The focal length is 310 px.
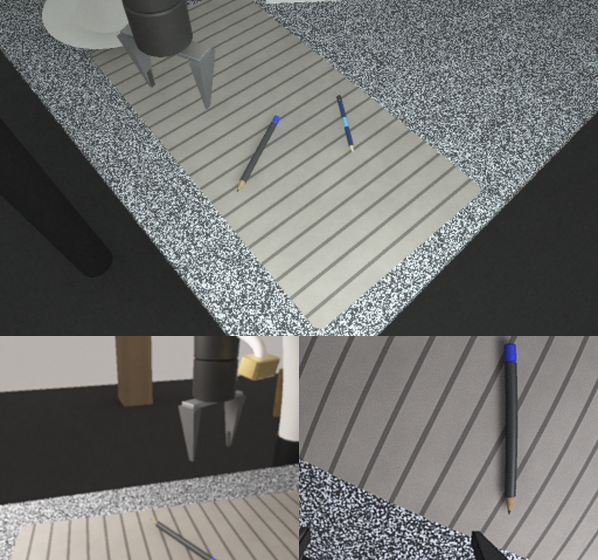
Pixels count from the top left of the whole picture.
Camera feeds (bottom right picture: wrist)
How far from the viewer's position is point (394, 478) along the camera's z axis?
0.26 m

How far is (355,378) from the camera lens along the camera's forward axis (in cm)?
23.8

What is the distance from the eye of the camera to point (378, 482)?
0.26 m

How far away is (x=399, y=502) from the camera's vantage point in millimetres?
266

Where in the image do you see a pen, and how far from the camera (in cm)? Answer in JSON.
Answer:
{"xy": [510, 423], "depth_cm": 24.7}

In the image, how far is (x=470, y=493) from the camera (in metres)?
0.27

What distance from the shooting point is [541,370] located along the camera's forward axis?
0.25 meters

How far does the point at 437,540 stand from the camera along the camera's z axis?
27.9cm
